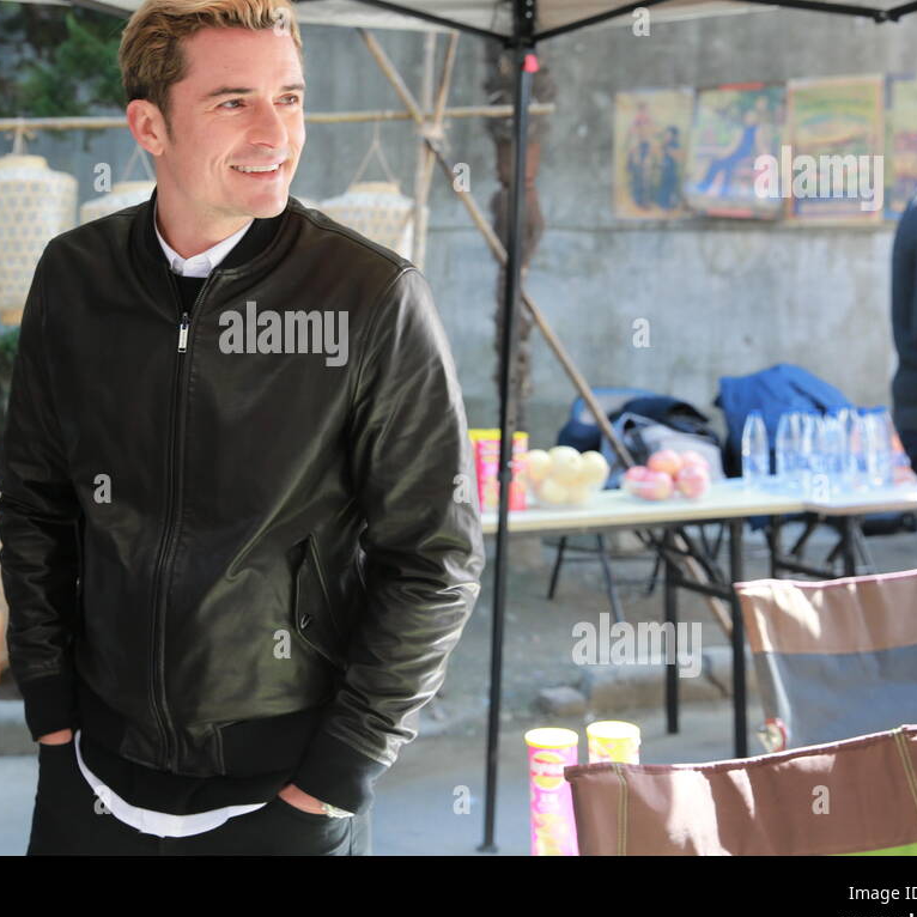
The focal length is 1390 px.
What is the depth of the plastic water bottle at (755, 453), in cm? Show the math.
Edges: (754, 412), (756, 484)
Physical span ~ 25.9 cm
Apparent span = sqrt((756 - 754)**2 + (484 - 412)**2) = 72 px
Depth = focal length * physical span / apparent span = 1390 * 25.9 / 72 = 500.0 cm
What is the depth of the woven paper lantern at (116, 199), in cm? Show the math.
Edges: (80, 211), (154, 183)
Physical span ~ 27.1 cm
Apparent span = sqrt((154 - 80)**2 + (211 - 183)**2) = 79 px
Depth = focal length * physical span / apparent span = 1390 * 27.1 / 79 = 476.8 cm
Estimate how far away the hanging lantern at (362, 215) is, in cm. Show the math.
Edges: (318, 204), (412, 254)
Physical span ~ 35.9 cm
Apparent span = sqrt((412 - 318)**2 + (254 - 204)**2) = 106 px
Depth = focal length * physical span / apparent span = 1390 * 35.9 / 106 = 470.8 cm
